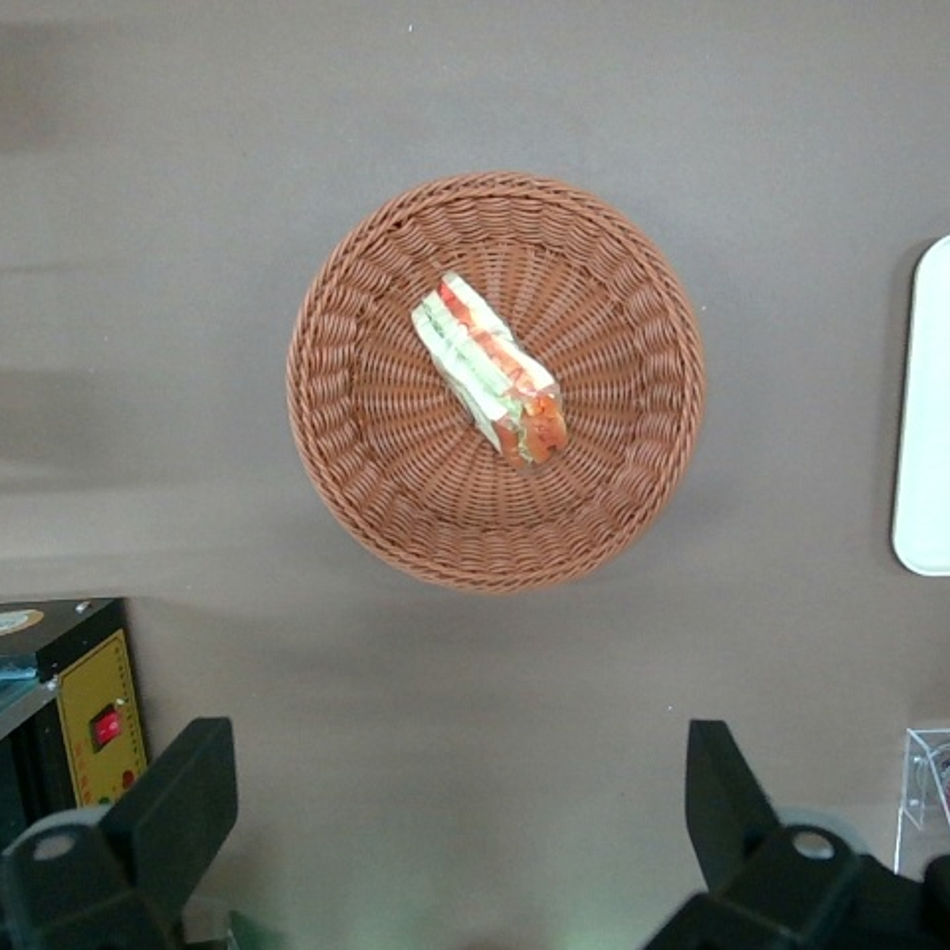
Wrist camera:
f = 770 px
If the arm on the image's left takes whichever of the two is further left, which does it take, the sandwich at (x=489, y=373) or the red button at (x=99, y=725)? Answer: The red button
If the arm must grab whichever item is horizontally nearer the right edge of the image, which does it take, the red button at (x=99, y=725) or the sandwich at (x=489, y=373)? Answer: The sandwich
In standard image coordinates, where y grows downward, which of the sandwich at (x=489, y=373) or the red button at (x=99, y=725) has the larger y value? Answer: The red button
